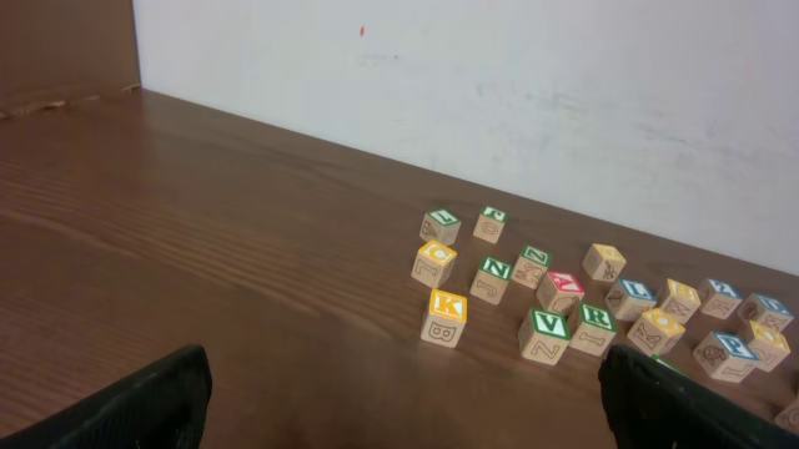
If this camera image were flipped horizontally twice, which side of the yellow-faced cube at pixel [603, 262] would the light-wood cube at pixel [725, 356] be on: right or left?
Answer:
Right
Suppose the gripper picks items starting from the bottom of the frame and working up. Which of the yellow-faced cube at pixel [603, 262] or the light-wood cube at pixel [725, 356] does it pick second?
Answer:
The yellow-faced cube
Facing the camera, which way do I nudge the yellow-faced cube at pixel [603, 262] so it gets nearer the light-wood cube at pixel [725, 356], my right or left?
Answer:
Left
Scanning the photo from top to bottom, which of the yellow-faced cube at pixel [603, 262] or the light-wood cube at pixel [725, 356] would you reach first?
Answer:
The yellow-faced cube
